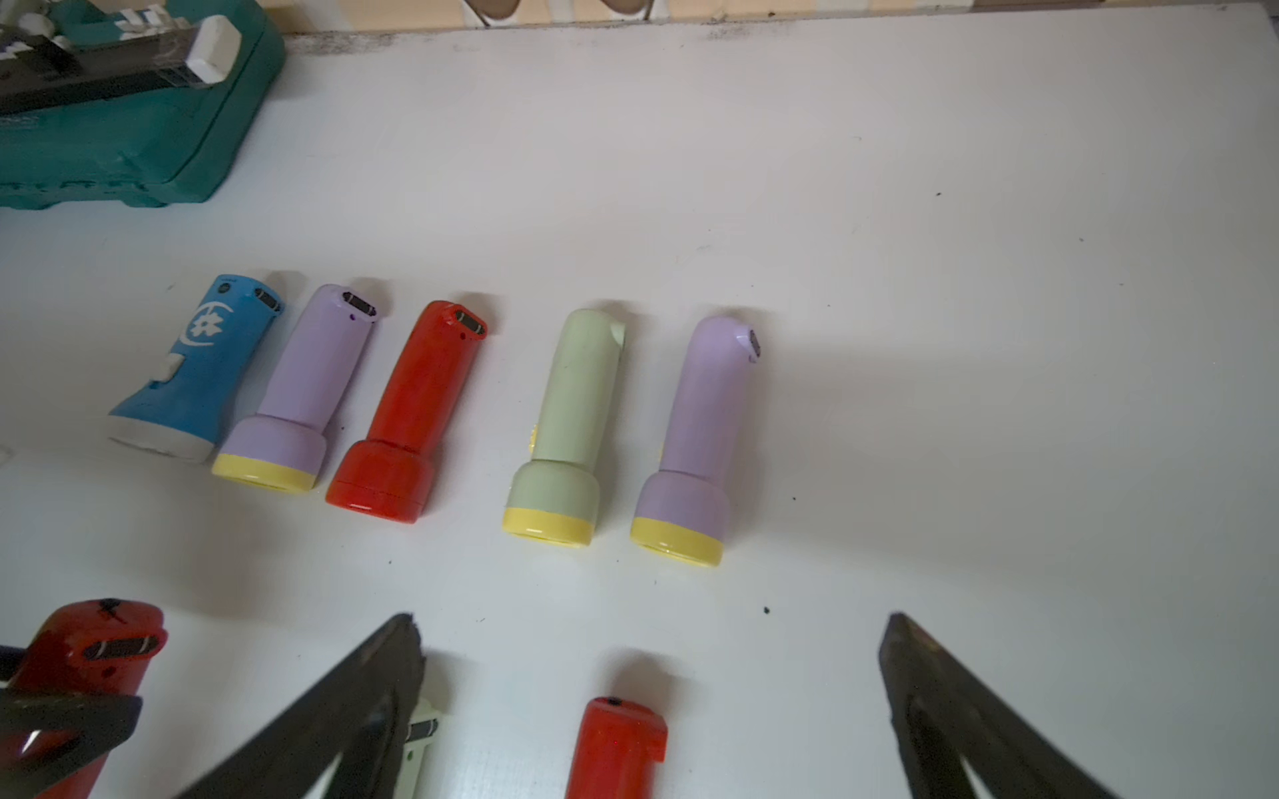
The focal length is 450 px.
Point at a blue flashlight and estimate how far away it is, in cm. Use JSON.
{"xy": [166, 420], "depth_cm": 26.9}
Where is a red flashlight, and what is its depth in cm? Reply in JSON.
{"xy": [384, 478], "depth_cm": 24.0}
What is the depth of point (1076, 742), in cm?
19.0
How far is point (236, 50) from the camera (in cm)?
35.6
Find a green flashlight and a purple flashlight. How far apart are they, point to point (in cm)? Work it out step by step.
Green flashlight: pixel (553, 503), depth: about 22.1 cm
Purple flashlight: pixel (681, 514), depth: about 20.9 cm
Difference across the image: about 6.3 cm
Depth difference = 22.1 - 20.9 = 1.2 cm
Distance = sqrt(difference across the image^2 + depth difference^2) = sqrt(6.3^2 + 1.2^2) = 6.4 cm
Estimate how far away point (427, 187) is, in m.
0.360
